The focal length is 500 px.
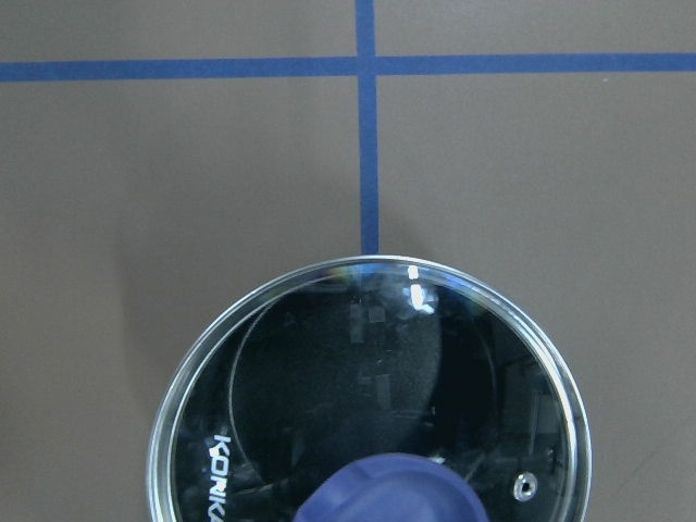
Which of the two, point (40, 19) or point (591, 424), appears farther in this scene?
point (591, 424)

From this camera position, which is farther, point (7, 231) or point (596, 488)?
point (596, 488)

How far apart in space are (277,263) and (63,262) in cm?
11.8

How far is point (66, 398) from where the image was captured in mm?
284

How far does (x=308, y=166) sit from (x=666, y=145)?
203mm

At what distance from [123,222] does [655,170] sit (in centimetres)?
30.0

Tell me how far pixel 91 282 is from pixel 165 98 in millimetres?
109

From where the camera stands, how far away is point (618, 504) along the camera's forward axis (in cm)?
30.3

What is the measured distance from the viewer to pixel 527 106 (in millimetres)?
281

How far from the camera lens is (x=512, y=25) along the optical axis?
0.277 meters

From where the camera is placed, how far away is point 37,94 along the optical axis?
26.9 cm

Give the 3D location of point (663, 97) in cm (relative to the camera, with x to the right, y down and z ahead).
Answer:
(17.8, -9.4, 28.3)

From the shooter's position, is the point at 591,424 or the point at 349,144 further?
the point at 591,424

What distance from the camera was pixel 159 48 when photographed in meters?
0.270

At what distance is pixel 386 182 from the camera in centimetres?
28.1

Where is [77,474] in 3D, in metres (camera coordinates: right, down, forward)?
(-0.155, 0.121, 0.288)

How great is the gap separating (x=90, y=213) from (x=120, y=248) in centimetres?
2.4

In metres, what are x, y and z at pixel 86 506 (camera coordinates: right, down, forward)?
(-0.151, 0.140, 0.290)

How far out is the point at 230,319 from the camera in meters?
0.227

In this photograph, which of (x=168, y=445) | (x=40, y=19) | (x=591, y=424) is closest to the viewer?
(x=168, y=445)

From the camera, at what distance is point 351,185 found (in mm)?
280

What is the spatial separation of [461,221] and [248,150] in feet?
0.409

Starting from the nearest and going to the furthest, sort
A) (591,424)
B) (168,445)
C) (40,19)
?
1. (168,445)
2. (40,19)
3. (591,424)
